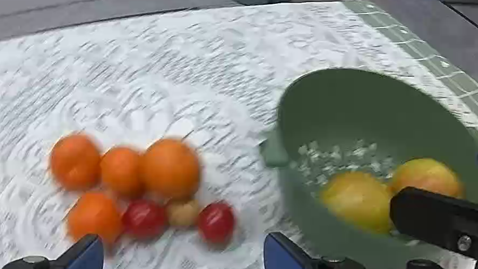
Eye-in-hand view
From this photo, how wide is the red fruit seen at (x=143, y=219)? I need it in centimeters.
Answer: 3.2 centimeters
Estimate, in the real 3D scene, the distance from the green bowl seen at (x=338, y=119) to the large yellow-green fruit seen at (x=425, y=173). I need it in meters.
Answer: 0.106 meters
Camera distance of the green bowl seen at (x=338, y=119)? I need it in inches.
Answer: 14.5 inches
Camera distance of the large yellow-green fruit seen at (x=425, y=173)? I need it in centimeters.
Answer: 28.7 centimeters
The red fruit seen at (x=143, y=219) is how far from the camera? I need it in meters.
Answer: 0.291 meters
